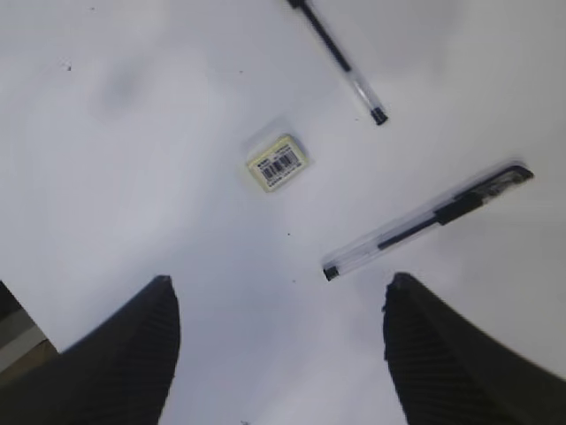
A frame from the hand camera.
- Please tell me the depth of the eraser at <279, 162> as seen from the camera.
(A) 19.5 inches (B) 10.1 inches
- B
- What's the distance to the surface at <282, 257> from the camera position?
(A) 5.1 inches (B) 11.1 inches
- B
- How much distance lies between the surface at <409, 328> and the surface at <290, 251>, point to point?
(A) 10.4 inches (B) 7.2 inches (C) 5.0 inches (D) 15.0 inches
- B
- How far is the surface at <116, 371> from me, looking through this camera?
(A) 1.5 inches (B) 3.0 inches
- B
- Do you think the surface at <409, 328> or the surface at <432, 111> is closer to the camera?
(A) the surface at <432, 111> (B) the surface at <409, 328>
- B
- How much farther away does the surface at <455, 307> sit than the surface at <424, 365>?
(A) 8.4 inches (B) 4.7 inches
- A
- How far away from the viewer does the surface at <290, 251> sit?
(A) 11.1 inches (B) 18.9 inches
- A
